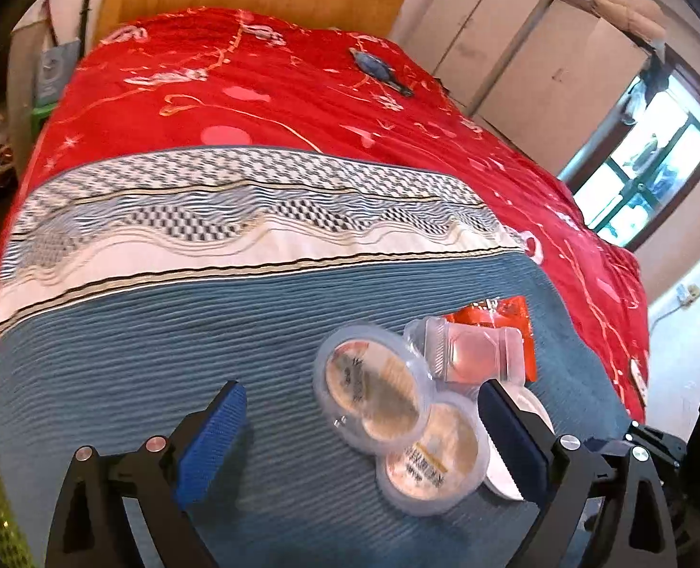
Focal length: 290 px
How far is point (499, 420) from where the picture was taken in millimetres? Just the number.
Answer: 85
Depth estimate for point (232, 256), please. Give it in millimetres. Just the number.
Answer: 197
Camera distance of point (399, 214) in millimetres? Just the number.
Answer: 324
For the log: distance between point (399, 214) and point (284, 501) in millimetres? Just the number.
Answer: 295
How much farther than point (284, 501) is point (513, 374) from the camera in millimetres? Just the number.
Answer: 37
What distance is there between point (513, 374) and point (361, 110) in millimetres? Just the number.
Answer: 550
